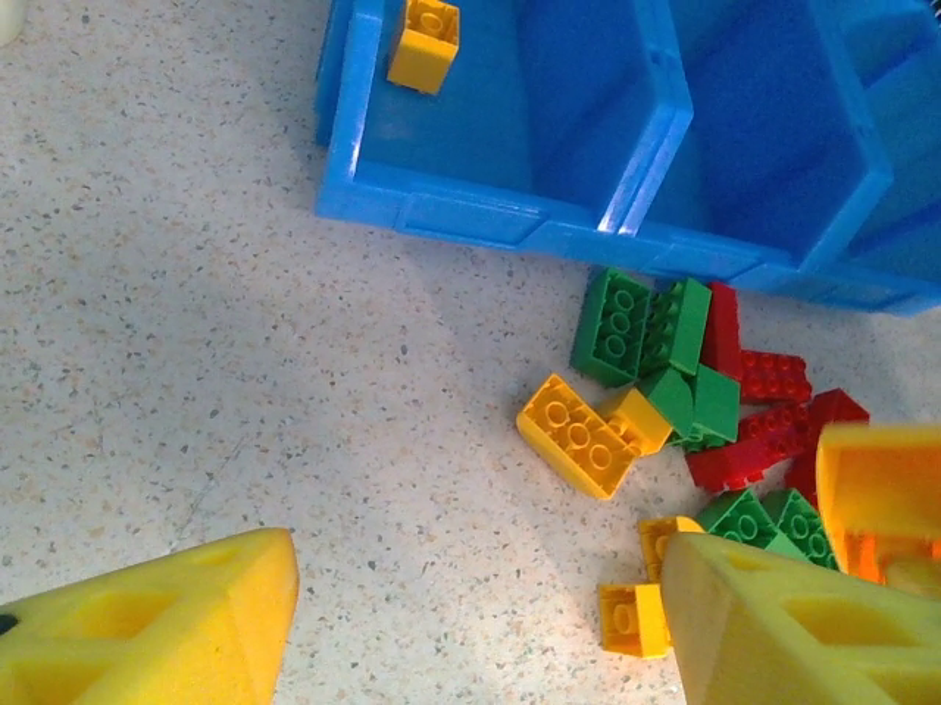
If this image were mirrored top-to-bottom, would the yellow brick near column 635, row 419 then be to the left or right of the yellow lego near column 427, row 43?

right

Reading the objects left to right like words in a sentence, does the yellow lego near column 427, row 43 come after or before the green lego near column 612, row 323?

before

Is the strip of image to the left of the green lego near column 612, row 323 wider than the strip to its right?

yes

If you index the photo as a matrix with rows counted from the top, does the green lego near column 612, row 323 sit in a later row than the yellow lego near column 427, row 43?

yes

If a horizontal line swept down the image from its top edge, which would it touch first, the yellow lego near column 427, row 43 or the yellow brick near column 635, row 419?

the yellow lego

